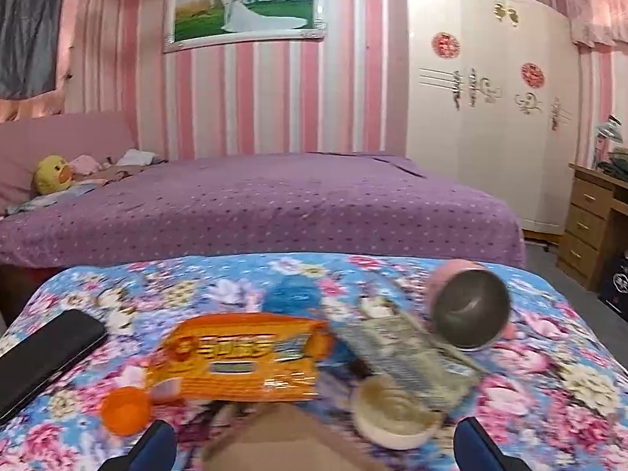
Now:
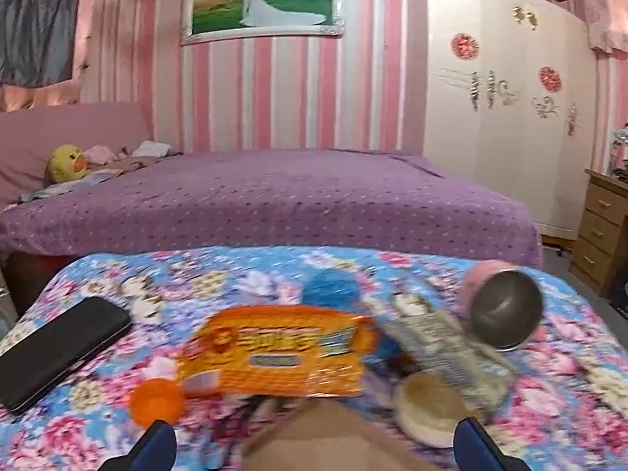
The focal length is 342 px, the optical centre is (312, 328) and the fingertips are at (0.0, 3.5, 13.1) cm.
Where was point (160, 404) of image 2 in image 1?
[130, 411]
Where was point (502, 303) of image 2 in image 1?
[471, 303]
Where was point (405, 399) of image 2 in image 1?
[363, 402]
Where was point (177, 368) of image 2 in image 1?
[145, 377]
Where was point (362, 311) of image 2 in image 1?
[318, 316]
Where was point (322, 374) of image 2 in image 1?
[277, 380]
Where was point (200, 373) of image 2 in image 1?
[164, 381]
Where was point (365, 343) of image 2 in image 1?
[320, 348]
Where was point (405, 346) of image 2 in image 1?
[358, 349]
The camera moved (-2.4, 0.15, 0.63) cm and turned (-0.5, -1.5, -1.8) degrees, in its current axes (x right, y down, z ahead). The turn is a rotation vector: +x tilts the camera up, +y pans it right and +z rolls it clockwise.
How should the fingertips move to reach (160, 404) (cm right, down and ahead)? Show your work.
Same point in image 1: (130, 411)
Lens distortion: too large to triangulate
Depth by eye ~ 21.3 cm
Right of the camera ~ -10.4 cm
Down from the camera ~ 5.2 cm
From the fingertips = (right, down, depth) - fingertips = (-10.4, 5.2, 21.3) - (0.0, 3.5, 13.1) = (-10.4, 1.7, 8.2) cm
Is that point where the fingertips would close? no
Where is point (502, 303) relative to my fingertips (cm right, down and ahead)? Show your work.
Same point in image 1: (471, 303)
Lens distortion: too large to triangulate
Depth by eye ~ 29.1 cm
Right of the camera ~ 18.3 cm
Down from the camera ~ -2.3 cm
From the fingertips = (right, down, depth) - fingertips = (18.3, -2.3, 29.1) - (0.0, 3.5, 13.1) = (18.3, -5.8, 16.0) cm
Is that point where the fingertips would close? no
